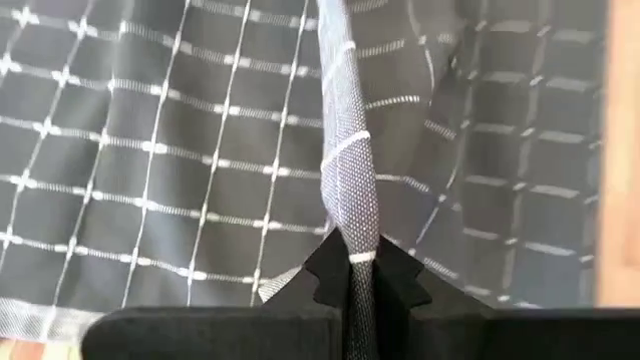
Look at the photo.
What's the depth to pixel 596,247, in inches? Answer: 8.0 in
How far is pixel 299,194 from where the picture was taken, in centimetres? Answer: 19.6 cm
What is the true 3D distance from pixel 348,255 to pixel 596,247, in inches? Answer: 8.3 in
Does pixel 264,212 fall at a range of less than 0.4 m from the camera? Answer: yes
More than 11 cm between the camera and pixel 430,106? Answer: yes
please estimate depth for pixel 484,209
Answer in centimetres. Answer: 20.3 cm
